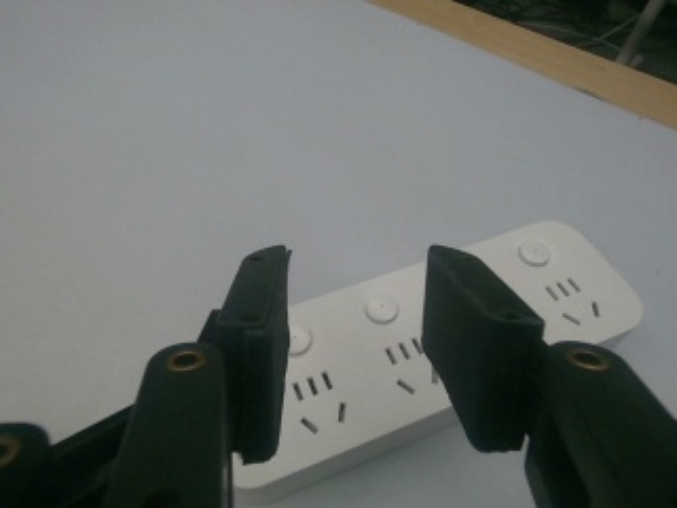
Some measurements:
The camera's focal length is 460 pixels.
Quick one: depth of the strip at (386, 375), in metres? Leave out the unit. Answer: 0.190
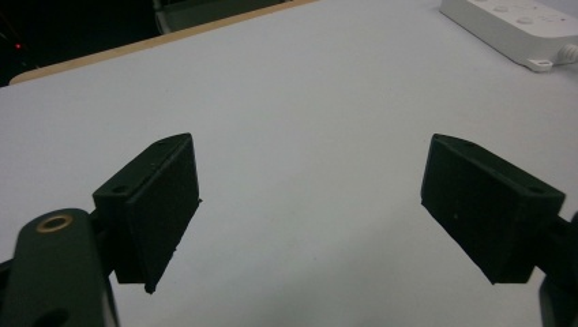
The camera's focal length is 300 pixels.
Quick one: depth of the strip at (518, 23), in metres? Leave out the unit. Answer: 0.322
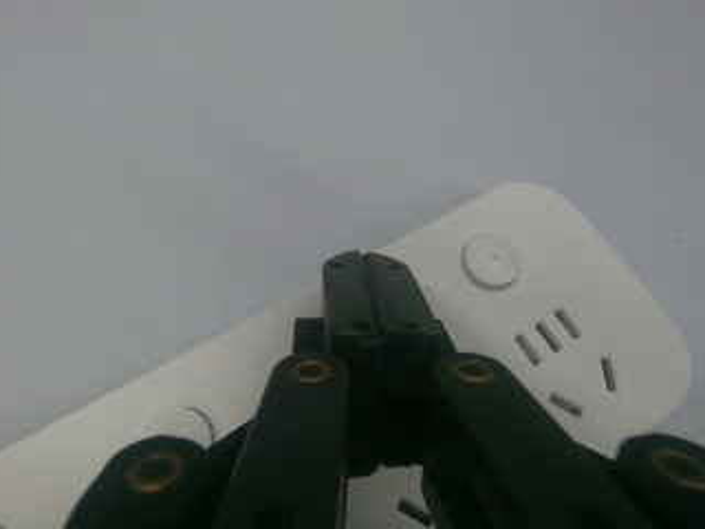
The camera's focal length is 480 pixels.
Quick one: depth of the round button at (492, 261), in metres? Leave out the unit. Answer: 0.123
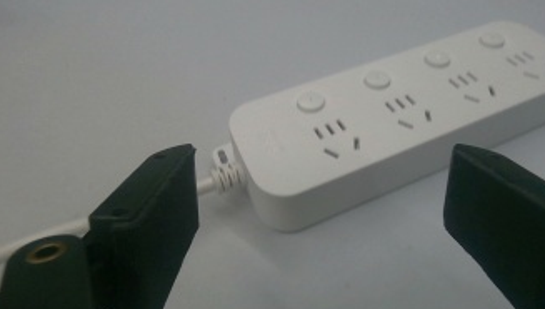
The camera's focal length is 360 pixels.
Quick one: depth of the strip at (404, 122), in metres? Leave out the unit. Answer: 0.178
